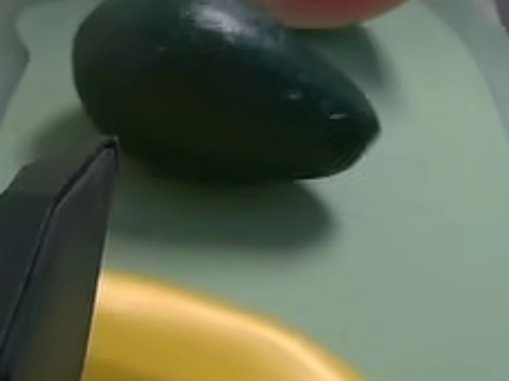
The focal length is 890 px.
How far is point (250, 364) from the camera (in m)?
0.191
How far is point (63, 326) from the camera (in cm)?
10.1
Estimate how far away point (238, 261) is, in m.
0.267
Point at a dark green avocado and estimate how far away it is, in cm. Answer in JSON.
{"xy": [207, 90], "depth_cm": 25.2}
